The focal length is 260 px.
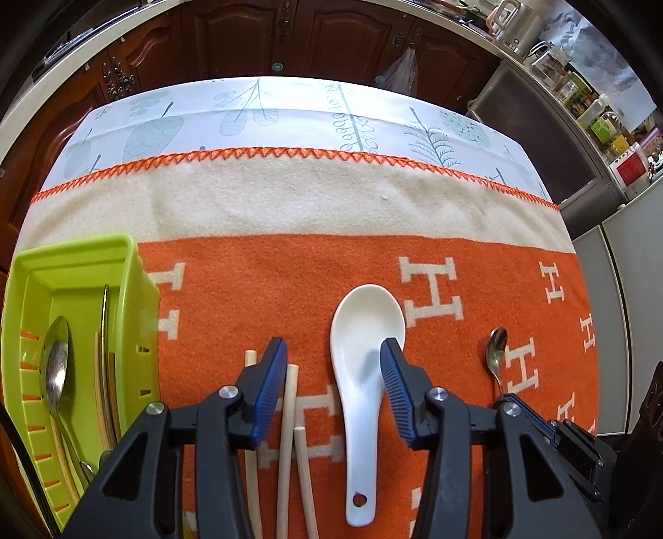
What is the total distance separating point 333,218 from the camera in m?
0.16

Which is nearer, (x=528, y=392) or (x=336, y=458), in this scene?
(x=336, y=458)

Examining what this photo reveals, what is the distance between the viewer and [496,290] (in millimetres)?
169

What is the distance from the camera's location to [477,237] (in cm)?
18.1

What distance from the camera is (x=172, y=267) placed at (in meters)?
0.13

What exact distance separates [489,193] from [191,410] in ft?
0.93

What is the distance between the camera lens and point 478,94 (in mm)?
695

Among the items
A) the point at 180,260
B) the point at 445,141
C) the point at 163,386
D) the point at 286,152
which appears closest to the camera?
the point at 163,386

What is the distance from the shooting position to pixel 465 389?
0.452ft

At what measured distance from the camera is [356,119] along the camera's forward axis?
207 millimetres

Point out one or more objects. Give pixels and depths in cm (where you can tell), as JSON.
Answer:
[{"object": "wooden chopsticks", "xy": [287, 435], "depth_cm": 11.1}, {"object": "metal spoon", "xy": [54, 365]}, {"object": "lime green utensil tray", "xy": [25, 373]}, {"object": "white ceramic spoon", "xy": [360, 398], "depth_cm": 11.8}]

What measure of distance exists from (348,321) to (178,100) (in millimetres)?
274

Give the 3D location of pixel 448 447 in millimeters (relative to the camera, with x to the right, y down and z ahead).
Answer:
(31, 44, 52)

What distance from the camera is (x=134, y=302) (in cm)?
8.5

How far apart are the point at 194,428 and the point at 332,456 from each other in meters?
0.08

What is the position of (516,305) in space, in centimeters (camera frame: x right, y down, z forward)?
(15.6, 2.0, 17.0)

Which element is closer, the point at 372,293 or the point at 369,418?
the point at 369,418
